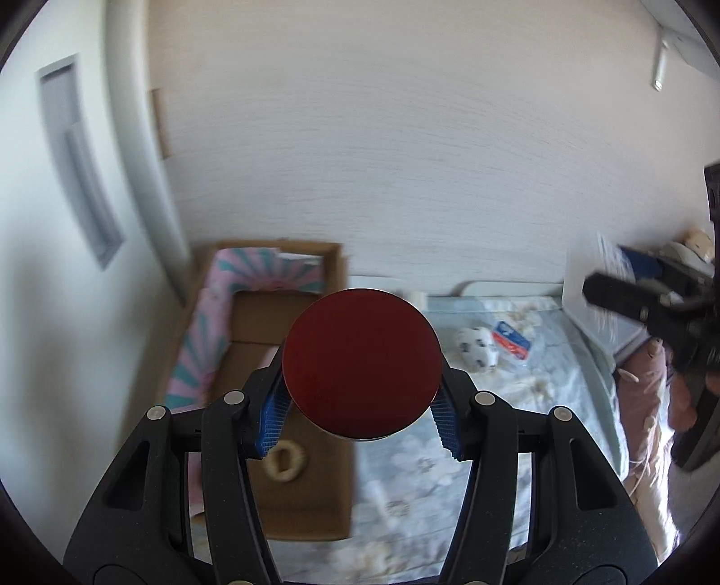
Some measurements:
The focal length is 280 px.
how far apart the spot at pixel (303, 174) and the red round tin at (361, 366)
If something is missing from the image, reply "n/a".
26.4 centimeters

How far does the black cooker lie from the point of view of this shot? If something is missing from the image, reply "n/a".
n/a

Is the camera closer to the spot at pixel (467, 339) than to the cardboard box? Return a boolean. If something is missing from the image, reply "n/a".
False

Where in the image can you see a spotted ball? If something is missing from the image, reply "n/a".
(477, 351)

